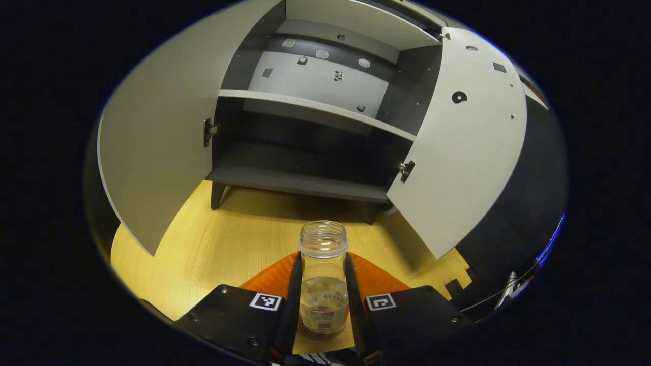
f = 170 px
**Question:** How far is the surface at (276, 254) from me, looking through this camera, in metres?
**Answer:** 0.289 m

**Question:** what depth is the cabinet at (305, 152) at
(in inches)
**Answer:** 19.2 in

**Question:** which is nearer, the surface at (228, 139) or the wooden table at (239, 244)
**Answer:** the wooden table at (239, 244)

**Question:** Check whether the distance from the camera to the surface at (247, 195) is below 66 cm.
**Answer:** yep

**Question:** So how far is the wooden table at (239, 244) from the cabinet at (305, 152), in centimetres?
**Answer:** 34.5 cm

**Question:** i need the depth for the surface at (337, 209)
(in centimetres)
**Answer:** 46.4 cm

